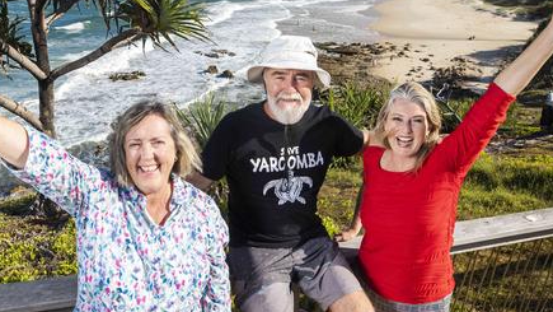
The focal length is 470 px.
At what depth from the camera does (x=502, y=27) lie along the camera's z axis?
3459cm

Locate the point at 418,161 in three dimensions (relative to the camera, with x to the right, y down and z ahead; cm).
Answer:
(67, 2, 225)

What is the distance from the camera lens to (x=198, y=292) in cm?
190

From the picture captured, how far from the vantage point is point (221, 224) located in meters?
1.98

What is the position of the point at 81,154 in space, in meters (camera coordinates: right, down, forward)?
(-5.04, -0.03, 12.10)

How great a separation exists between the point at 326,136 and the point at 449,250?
842 mm

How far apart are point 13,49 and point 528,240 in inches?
237

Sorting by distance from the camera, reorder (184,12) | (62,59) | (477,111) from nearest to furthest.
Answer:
1. (477,111)
2. (184,12)
3. (62,59)

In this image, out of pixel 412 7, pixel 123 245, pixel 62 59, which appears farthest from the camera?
pixel 412 7

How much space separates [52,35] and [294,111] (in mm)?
32510

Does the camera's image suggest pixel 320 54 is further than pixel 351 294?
Yes

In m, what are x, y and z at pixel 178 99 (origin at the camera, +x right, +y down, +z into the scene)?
(-3.51, -2.00, 16.89)

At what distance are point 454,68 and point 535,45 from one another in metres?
19.8

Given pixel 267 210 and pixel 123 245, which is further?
pixel 267 210

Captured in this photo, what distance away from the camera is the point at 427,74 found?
2058cm

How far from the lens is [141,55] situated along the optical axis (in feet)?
79.8

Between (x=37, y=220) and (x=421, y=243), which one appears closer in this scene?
(x=421, y=243)

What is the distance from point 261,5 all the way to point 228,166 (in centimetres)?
4653

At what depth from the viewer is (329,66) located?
21603 mm

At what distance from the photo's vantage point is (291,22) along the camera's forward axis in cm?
3629

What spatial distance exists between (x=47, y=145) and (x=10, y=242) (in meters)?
4.27

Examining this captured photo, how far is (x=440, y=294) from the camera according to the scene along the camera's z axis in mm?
2264

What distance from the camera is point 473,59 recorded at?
78.3 ft
